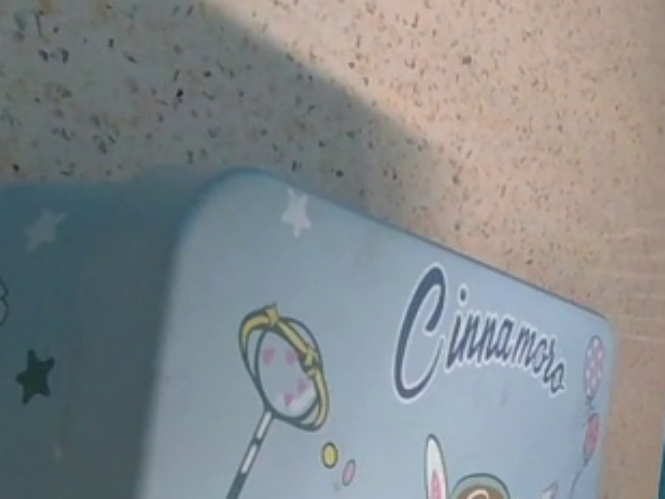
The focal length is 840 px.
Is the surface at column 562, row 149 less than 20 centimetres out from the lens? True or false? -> False.
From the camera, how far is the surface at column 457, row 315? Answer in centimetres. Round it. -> 15 centimetres.
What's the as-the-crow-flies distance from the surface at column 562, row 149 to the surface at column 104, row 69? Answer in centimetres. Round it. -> 27 centimetres.
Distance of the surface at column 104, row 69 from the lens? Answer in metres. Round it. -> 0.18 metres.
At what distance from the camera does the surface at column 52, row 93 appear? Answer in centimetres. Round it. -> 17 centimetres.
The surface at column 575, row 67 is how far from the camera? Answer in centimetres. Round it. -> 41 centimetres.
